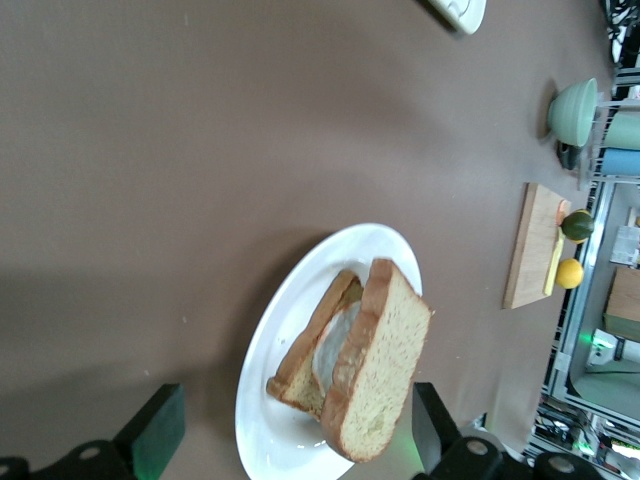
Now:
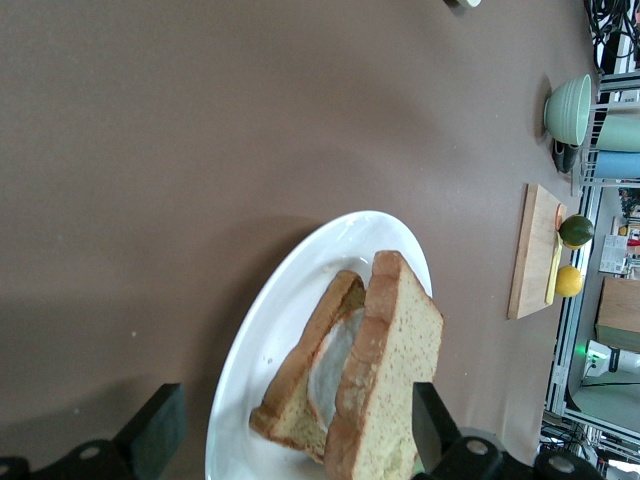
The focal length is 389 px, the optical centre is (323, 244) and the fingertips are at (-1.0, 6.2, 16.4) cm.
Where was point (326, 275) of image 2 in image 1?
[330, 274]
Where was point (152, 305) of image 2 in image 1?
[197, 298]
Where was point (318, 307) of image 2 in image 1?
[322, 300]
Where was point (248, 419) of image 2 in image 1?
[265, 386]
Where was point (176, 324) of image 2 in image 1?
[214, 312]
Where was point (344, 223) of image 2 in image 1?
[346, 234]
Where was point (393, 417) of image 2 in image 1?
[378, 389]
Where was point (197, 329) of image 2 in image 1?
[229, 316]
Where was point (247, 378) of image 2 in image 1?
[265, 355]
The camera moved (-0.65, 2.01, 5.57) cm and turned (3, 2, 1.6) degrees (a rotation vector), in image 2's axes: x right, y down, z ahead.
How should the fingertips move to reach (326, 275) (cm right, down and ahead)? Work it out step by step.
Same point in image 1: (330, 274)
Lens distortion: small
Without the rotation = (330, 274) rotated by (-3, -2, -1.6) degrees = (318, 295)
Disparity in y = 295 - 275 = 20 px
Pixels from centre = 295 - 244 = 51 px
Depth = (focal length * move down - pixels from centre * move ahead) / disparity = (389 * 2.01 - 51 * 5.57) / 20 = (781.89 - 284.07) / 20 = 497.82 / 20 = 24.9 cm
Right of the camera = (x - centre x) * depth / focal length = (326 - 323) * 24.9 / 389 = 0.2 cm
Down from the camera = (y - centre y) * depth / focal length = (275 - 244) * 24.9 / 389 = 2.0 cm
Offset = (right, down, depth) - fingertips = (0.2, 2.0, 24.9) - (-1.0, 6.2, 16.4) = (1.2, -4.2, 8.5) cm
Between the fingers? no
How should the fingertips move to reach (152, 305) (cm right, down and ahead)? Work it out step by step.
Same point in image 1: (197, 298)
Lens distortion: small
Without the rotation = (197, 298) rotated by (-3, -2, -1.6) degrees = (182, 323)
Disparity in x = 182 - 152 = 30 px
Pixels from centre = 182 - 323 = -141 px
Depth = (focal length * move right - pixels from centre * move ahead) / disparity = (389 * (-0.65) - (-141) * 5.57) / 30 = (-252.85 - (-785.37)) / 30 = 532.52 / 30 = 17.8 cm
Right of the camera = (x - centre x) * depth / focal length = (152 - 323) * 17.8 / 389 = -7.8 cm
Down from the camera = (y - centre y) * depth / focal length = (305 - 244) * 17.8 / 389 = 2.8 cm
Offset = (right, down, depth) - fingertips = (-7.8, 2.8, 17.8) - (-1.0, 6.2, 16.4) = (-6.8, -3.4, 1.4) cm
Between the fingers? no
